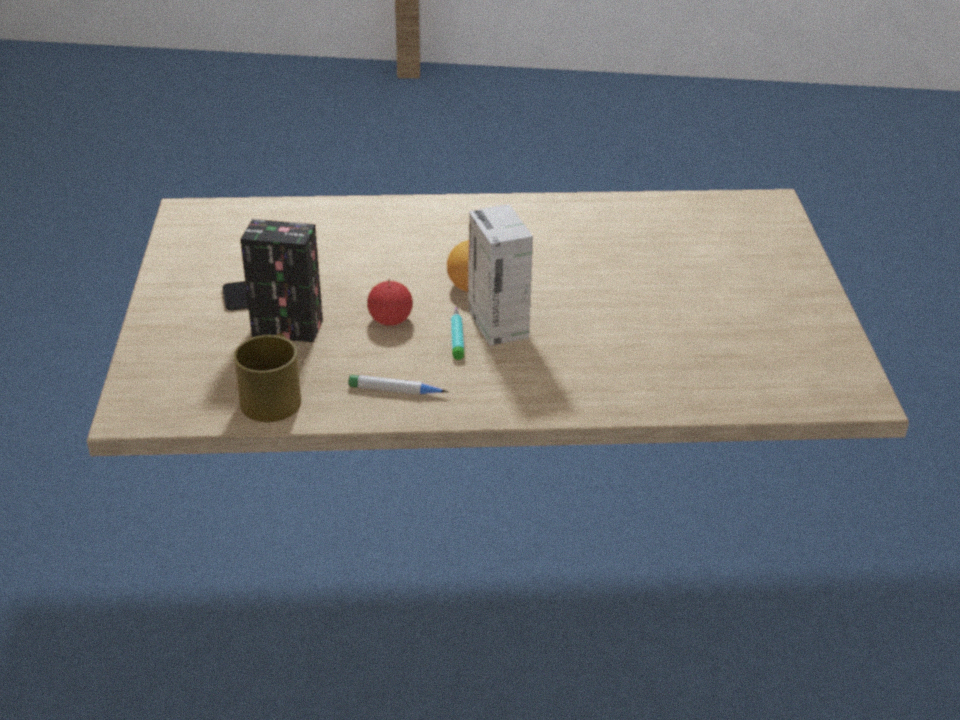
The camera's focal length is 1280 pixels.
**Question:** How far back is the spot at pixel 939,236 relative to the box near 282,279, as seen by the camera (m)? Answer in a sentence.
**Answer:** The spot at pixel 939,236 sits deeper in the scene than the box near 282,279, by 1.80 meters.

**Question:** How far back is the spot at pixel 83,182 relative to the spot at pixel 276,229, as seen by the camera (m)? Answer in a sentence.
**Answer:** The spot at pixel 83,182 sits deeper in the scene than the spot at pixel 276,229, by 2.02 meters.

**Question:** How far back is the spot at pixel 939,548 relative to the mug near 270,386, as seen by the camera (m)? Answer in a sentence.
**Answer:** The spot at pixel 939,548 sits deeper in the scene than the mug near 270,386, by 0.93 meters.

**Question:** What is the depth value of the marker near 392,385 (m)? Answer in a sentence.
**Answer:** The depth of the marker near 392,385 is 1.73 meters.

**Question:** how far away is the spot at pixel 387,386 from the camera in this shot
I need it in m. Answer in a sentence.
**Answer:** The z-distance from the camera to the spot at pixel 387,386 is 1.73 meters.

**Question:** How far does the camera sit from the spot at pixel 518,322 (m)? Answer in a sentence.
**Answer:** The z-distance from the camera to the spot at pixel 518,322 is 1.82 meters.

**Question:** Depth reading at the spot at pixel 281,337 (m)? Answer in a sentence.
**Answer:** The spot at pixel 281,337 lies at roughly 1.70 meters from the camera.

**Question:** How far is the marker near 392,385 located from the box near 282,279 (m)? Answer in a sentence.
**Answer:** The 3D distance between the marker near 392,385 and the box near 282,279 comes to 0.22 meters.

